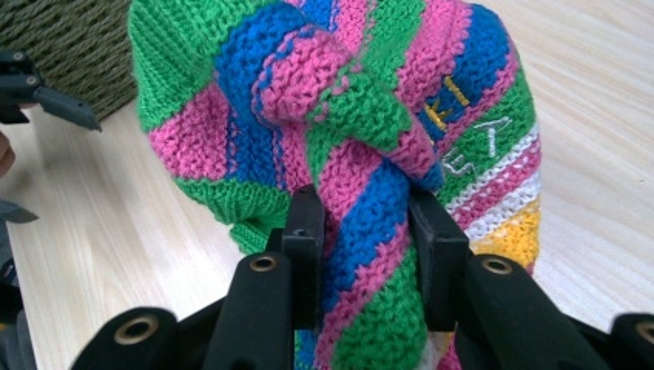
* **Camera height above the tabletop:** 218 mm
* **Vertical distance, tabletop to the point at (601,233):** 0 mm
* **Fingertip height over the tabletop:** 114 mm
